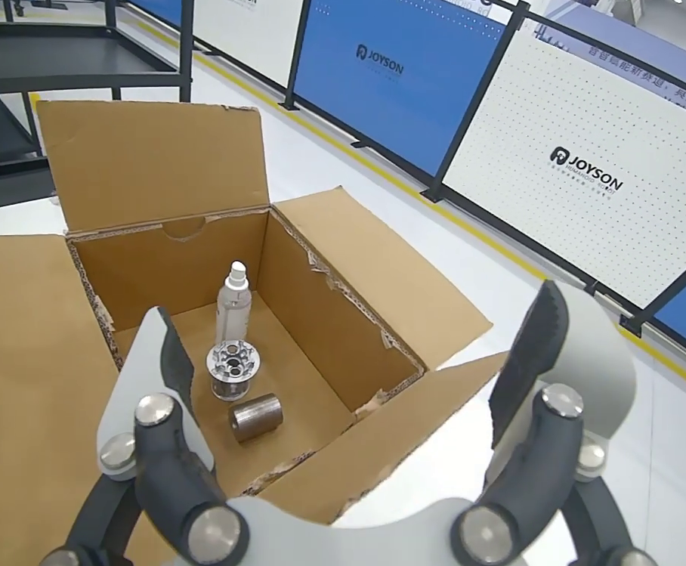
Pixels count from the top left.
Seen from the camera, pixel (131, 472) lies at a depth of 7.9 cm.
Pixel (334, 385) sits 47.5 cm from the camera.
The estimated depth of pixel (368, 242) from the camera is 45.7 cm.
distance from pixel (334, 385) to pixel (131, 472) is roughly 40.9 cm
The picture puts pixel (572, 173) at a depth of 194.4 cm.
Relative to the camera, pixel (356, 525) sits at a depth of 37.6 cm.
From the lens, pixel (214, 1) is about 306.9 cm away.
